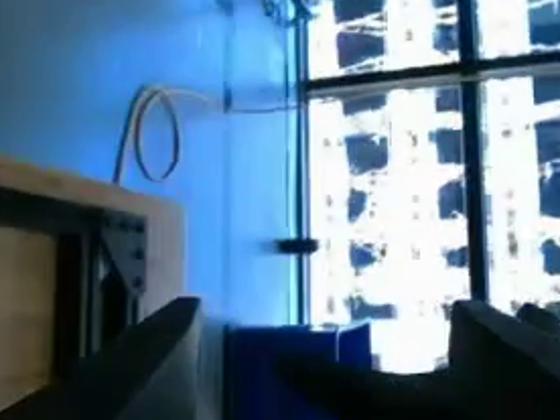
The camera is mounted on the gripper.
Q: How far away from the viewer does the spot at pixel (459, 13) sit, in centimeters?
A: About 310.2 centimeters from the camera.
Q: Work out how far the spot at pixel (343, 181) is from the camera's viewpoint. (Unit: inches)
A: About 128.2 inches from the camera.
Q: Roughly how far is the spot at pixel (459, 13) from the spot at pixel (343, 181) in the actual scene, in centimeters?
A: 95.3 centimeters
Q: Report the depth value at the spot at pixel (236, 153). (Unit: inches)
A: That's 103.5 inches.
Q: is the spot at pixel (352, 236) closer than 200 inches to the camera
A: Yes
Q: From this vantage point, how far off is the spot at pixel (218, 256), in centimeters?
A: The spot at pixel (218, 256) sits about 240.3 centimeters away.
